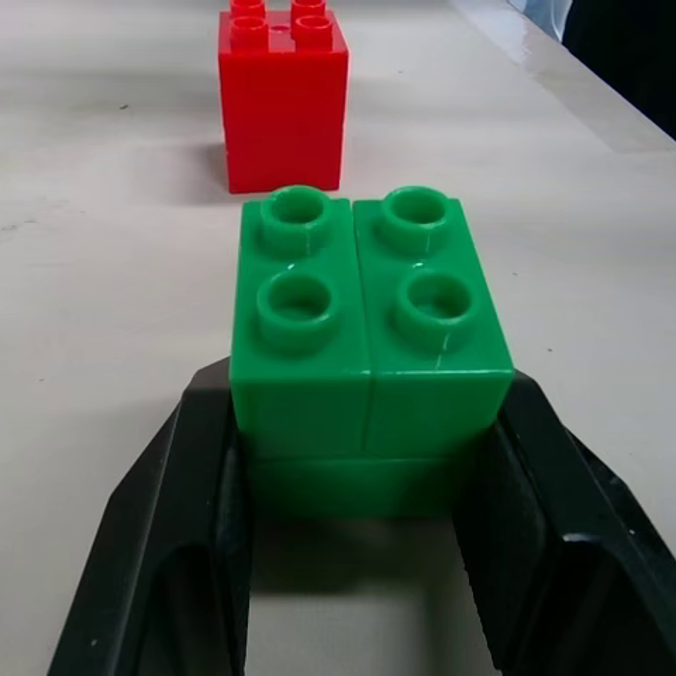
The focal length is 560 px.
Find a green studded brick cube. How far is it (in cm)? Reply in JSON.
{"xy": [442, 369], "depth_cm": 6.3}
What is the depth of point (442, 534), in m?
0.07
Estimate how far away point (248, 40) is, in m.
0.11
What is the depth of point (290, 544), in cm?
7.1
